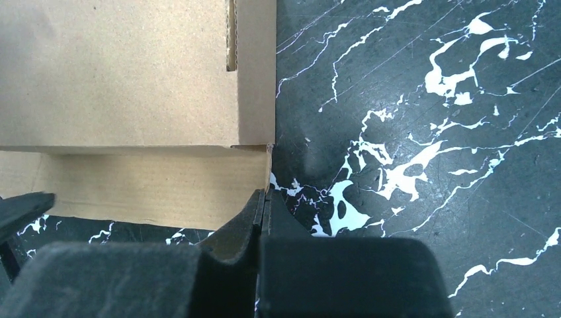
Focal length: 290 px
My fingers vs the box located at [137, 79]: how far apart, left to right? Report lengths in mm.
Left 55mm
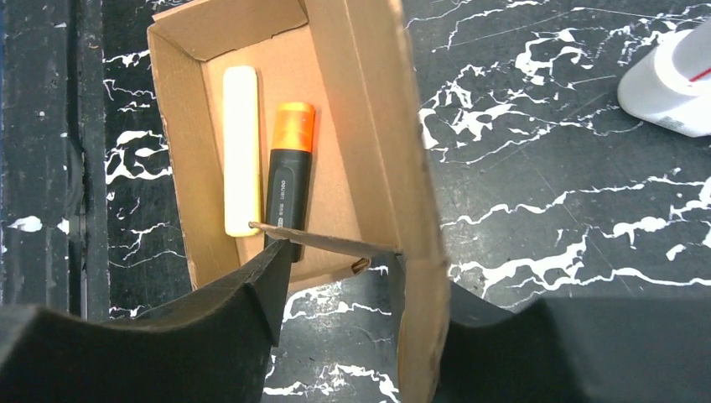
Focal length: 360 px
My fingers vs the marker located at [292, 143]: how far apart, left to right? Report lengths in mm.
Left 32mm
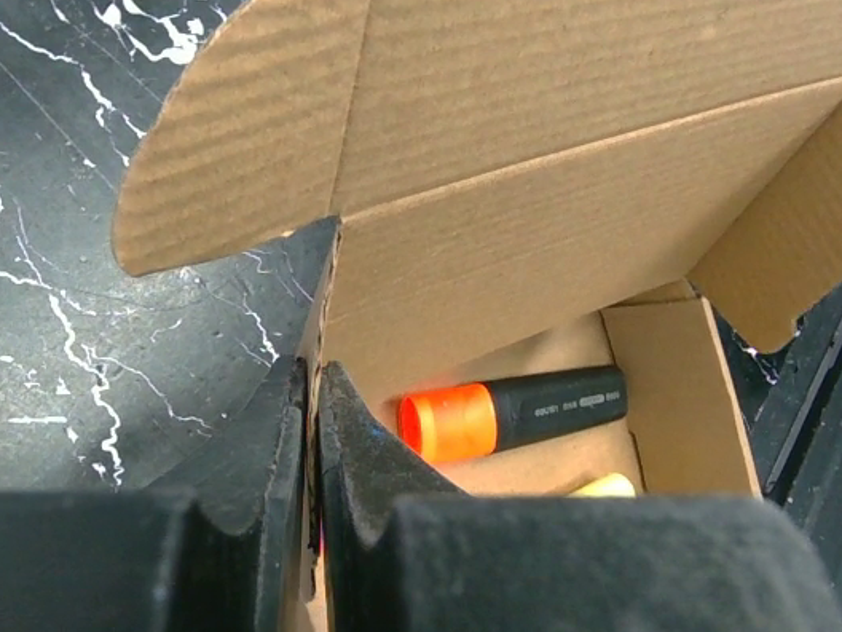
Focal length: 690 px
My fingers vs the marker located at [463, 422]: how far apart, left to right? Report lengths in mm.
Right 53mm
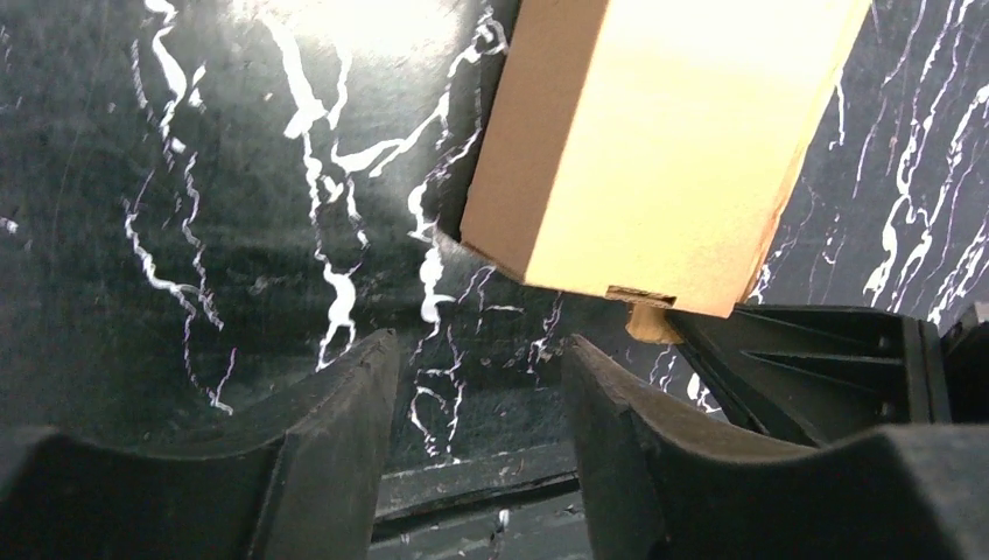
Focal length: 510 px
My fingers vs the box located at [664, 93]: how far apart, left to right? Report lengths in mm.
Right 52mm
